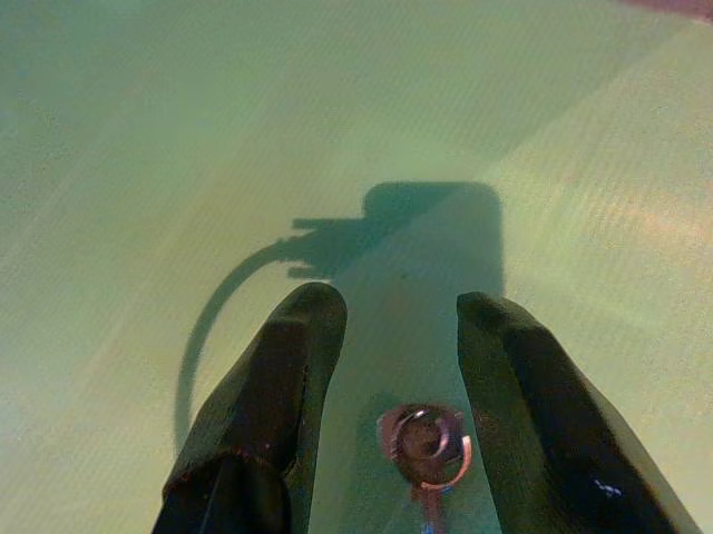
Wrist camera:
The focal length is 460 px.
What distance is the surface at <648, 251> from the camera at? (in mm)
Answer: 121 mm.
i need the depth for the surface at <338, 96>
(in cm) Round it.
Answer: 16 cm.
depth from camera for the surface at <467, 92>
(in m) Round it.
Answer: 0.15 m.
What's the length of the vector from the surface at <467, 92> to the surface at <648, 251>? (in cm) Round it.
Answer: 7 cm.
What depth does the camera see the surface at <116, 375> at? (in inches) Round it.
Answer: 6 in.
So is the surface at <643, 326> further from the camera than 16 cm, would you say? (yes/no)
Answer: No.
